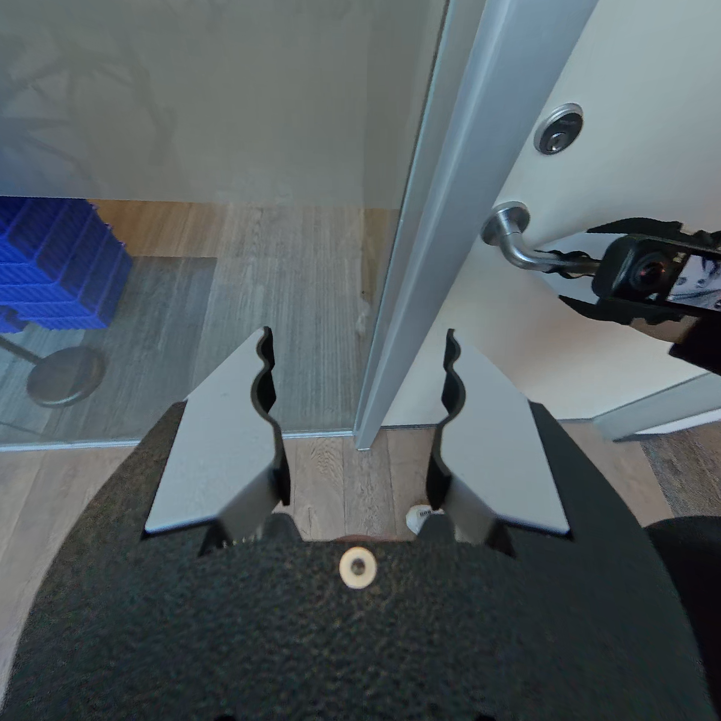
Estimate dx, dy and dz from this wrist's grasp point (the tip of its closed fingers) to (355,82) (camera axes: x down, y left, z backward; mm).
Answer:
(-182, 4, -61)

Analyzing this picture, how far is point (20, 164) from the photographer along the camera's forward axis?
251 millimetres

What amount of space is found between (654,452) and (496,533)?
1.585 m

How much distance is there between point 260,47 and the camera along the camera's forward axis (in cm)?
19.4

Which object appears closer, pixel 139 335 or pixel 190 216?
pixel 190 216

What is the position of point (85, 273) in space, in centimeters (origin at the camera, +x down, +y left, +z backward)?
(-11.6, 36.6, -40.2)

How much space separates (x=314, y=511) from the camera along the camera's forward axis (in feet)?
3.162

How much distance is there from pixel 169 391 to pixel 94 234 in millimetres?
532

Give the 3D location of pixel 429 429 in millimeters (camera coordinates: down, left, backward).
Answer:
(257, -255, -1127)

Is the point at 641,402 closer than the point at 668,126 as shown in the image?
No

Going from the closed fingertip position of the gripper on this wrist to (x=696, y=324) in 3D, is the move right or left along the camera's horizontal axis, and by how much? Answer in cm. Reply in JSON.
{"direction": "right", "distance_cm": 27.1}

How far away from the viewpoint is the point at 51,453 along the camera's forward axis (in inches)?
39.19

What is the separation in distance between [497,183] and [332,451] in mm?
965

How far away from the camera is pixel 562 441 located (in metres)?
0.078

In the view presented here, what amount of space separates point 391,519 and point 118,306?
0.916 m

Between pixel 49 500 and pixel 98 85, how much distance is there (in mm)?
1222

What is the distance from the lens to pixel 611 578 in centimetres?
5.2

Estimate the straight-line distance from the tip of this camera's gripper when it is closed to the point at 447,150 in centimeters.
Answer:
14.8

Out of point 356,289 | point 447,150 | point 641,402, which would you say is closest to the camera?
point 447,150

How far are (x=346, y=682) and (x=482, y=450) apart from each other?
0.171 ft

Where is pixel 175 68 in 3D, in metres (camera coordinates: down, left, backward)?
(-0.195, 0.124, -0.202)

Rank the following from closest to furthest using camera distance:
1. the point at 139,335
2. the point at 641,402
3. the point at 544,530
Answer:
1. the point at 544,530
2. the point at 139,335
3. the point at 641,402

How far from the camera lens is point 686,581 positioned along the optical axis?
208 mm

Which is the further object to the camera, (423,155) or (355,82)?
(423,155)

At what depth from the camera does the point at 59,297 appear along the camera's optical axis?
42.9 centimetres

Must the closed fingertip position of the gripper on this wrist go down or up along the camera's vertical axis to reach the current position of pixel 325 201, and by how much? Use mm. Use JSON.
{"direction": "up", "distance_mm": 142}

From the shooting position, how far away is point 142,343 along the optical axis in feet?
1.941
